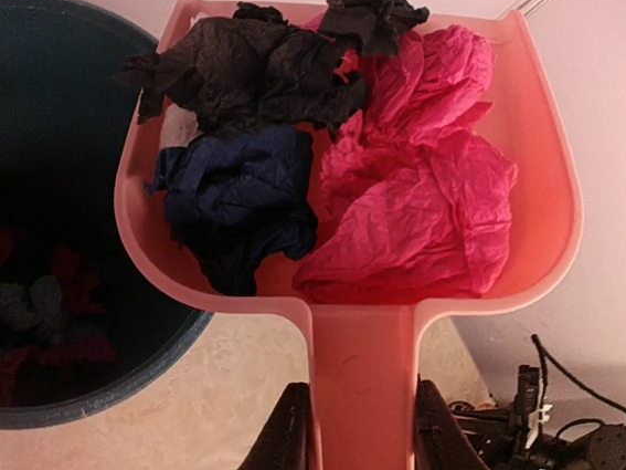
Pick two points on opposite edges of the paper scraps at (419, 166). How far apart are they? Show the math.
Real span ~ 6.3 cm
Edge pixels: (324, 157), (515, 177)
Span in the image = sqrt((515 - 324)**2 + (177 - 157)**2) = 192 px
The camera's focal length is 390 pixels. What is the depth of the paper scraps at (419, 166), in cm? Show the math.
Distance = focal length * real span / span in the image = 390 * 6.3 / 192 = 12.8 cm
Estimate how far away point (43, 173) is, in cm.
27.4
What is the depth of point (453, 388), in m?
0.66
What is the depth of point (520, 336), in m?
0.73
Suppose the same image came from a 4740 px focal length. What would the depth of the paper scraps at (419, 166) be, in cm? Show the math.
Distance = focal length * real span / span in the image = 4740 * 6.3 / 192 = 155.5 cm
